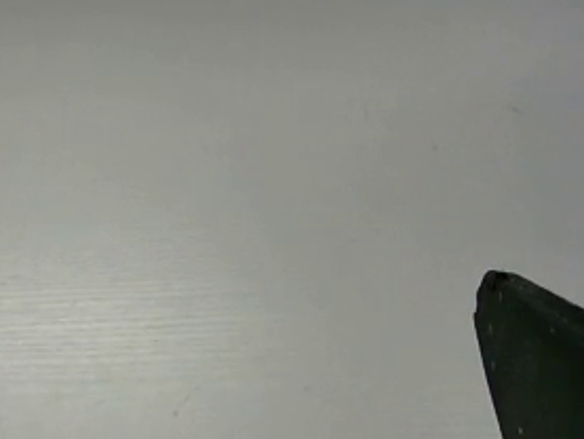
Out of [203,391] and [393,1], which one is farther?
[393,1]

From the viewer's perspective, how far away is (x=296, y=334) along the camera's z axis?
476mm

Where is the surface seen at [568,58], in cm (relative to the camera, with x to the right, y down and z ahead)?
(16.7, -9.8, 51.4)

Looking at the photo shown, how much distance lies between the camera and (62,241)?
1.667 ft

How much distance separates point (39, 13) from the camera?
566mm

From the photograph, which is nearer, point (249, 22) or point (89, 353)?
point (89, 353)

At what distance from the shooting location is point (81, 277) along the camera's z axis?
50.0cm

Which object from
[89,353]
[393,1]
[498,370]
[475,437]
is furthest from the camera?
[393,1]

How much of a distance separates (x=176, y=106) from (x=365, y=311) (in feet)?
0.585

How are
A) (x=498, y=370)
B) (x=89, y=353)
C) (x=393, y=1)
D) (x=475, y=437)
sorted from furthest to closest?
(x=393, y=1), (x=89, y=353), (x=475, y=437), (x=498, y=370)

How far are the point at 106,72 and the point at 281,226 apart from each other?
16.2 centimetres

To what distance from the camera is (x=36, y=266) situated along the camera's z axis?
0.505m

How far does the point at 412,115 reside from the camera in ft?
1.679

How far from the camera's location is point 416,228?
488 mm

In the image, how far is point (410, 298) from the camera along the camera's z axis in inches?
18.72

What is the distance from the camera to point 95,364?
48.1 cm

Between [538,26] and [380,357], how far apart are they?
229mm

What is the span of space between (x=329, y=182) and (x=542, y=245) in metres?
0.125

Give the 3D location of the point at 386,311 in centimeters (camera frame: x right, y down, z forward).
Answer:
(5.2, 5.1, 47.5)

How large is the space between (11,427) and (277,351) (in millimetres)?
160

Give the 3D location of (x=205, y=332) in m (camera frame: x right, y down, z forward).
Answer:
(-0.050, 0.065, 0.481)

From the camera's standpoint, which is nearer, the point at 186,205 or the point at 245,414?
the point at 245,414
